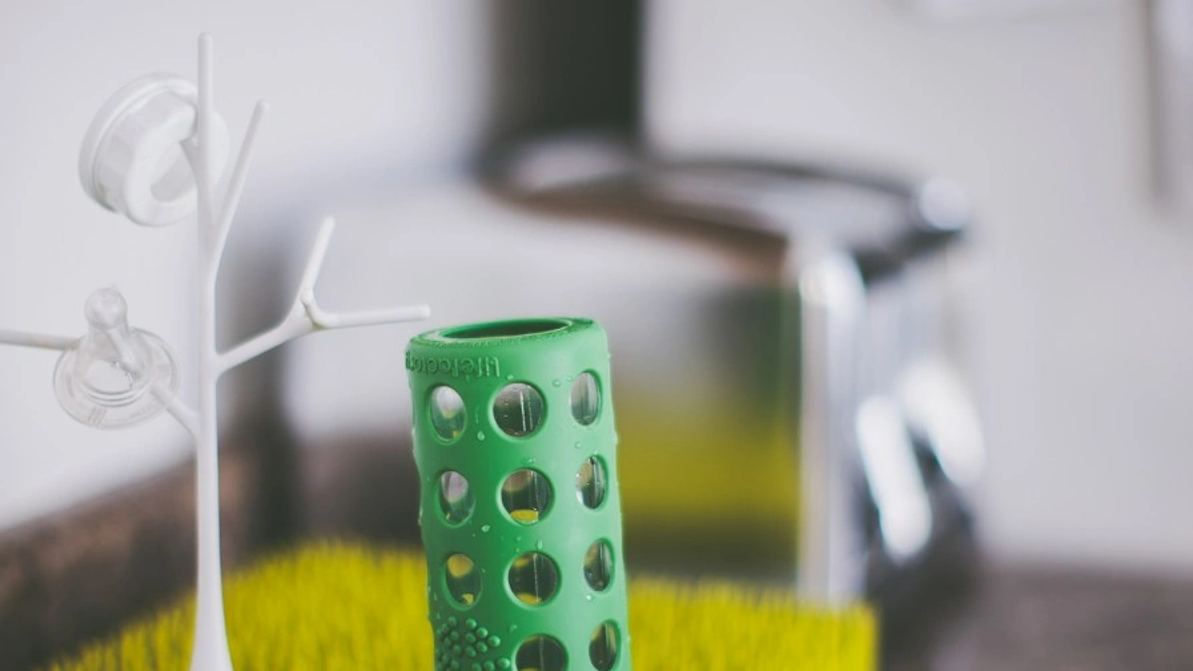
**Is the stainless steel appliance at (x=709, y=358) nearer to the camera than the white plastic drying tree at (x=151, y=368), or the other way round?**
The white plastic drying tree.

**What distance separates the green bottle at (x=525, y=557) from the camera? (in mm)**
690 millimetres.

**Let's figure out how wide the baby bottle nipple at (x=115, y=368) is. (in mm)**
42 millimetres.

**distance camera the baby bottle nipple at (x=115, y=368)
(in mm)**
676 millimetres.

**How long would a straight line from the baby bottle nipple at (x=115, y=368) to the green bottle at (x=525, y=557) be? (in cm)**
13.7 centimetres.

